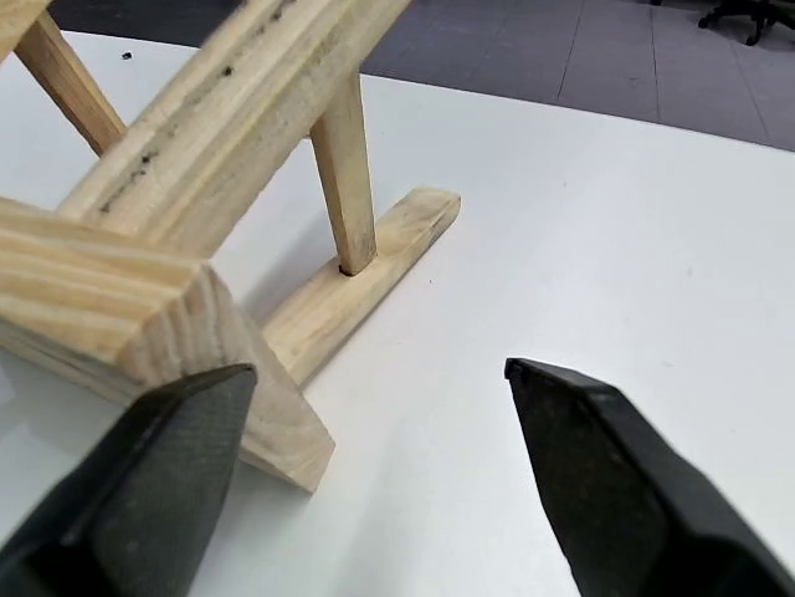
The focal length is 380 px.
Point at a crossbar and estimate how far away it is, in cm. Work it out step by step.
Location: (345, 175)
Edges: (321, 175), (368, 170)
Span in pixels = √((368 − 321)² + (175 − 170)²) = 47 px
Real span ≈ 2.4 cm
Depth = focal length × real span / span in pixels = 380 × 2.4 / 47 = 19.4 cm
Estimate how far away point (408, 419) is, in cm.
19.8
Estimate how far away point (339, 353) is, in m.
0.224
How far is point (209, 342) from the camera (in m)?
0.091
